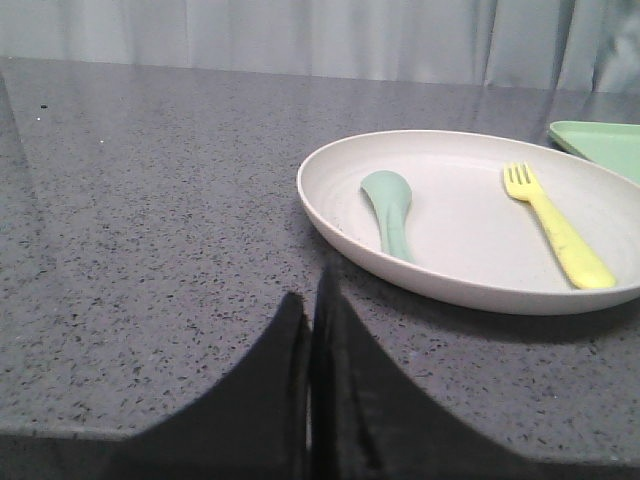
**Tell me the distance from the viewpoint to the spot at pixel (351, 288). Report lengths in centimeters. Roughly is fine.**
26cm.

**Say how much deeper the spot at pixel (577, 115) sits than the spot at pixel (404, 443). Report lengths in centimeters. Roughly is fine.**
55cm.

**What's the straight distance from the spot at pixel (577, 115) over to the spot at pixel (385, 276) in centimeters? Roughly is fine.**
49cm.

